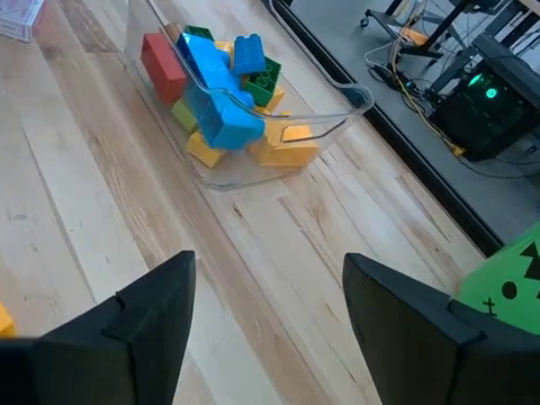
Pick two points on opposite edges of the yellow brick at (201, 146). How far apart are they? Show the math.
Physical size: about 3.6 cm
Endpoints: (189, 137), (218, 160)
Size in the image = sqrt((218 - 189)^2 + (160 - 137)^2) = 37 px
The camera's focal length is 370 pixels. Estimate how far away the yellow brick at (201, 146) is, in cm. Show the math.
Depth = focal length * physical size / size in the image = 370 * 3.6 / 37 = 36.0 cm
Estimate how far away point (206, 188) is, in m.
0.35
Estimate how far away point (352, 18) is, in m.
3.33
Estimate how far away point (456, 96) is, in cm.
262.9
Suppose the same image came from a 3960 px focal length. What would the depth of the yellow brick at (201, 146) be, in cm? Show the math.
Depth = focal length * physical size / size in the image = 3960 * 3.6 / 37 = 385.3 cm
